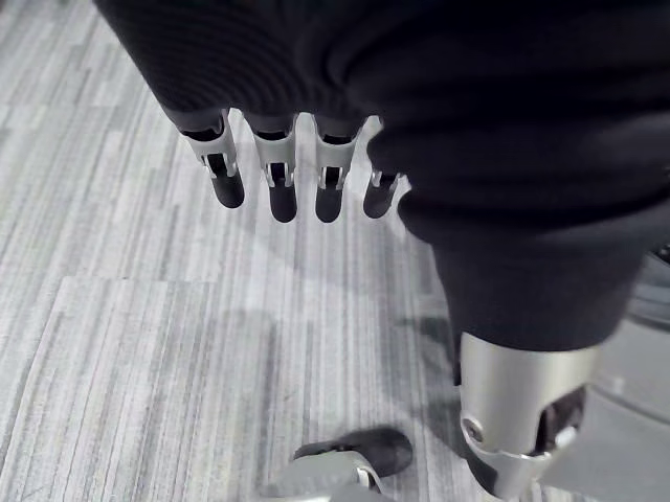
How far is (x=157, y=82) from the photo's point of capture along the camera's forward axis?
7.3 centimetres

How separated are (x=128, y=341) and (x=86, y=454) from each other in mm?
184

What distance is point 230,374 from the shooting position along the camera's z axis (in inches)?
22.55

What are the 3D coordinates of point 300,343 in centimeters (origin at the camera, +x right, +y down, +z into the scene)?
(-8.0, 15.5, 59.7)

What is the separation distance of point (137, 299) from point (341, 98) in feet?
2.276

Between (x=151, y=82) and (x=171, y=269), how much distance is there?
0.654m

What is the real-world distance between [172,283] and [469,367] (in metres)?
0.674

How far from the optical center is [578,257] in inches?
1.88

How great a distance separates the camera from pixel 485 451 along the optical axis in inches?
3.43

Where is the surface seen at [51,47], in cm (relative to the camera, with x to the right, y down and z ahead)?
(-85.4, -62.7, 91.5)

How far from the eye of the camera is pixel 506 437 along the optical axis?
80 mm

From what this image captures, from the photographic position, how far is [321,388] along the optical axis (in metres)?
0.568

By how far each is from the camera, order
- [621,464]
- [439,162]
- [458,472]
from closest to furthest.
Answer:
[439,162], [621,464], [458,472]

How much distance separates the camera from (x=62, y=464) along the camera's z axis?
0.510m

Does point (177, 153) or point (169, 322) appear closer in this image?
point (169, 322)

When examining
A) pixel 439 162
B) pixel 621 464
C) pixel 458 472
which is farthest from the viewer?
pixel 458 472

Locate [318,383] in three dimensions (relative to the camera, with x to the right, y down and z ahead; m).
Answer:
(-0.044, 0.220, 0.571)

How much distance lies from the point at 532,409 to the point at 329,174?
10.4cm

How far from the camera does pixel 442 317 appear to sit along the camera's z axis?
2.048 feet

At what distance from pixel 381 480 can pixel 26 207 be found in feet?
3.006

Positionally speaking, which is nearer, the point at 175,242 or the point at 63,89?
the point at 175,242

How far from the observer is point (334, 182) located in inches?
5.49

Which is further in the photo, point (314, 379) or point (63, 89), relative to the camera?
point (63, 89)
